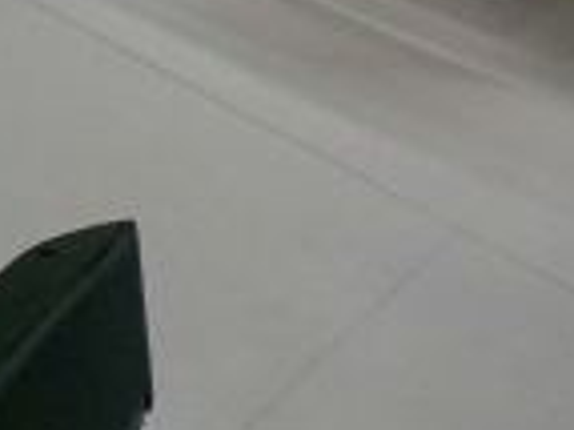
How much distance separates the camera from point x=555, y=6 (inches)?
roughly 10.6 inches
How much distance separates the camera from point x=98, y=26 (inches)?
roughly 11.6 inches
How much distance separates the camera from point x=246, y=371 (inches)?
roughly 7.4 inches
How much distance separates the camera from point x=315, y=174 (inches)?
roughly 9.0 inches
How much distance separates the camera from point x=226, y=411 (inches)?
roughly 7.2 inches
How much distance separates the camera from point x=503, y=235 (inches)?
roughly 8.1 inches
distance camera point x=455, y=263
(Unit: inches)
roughly 7.9 inches
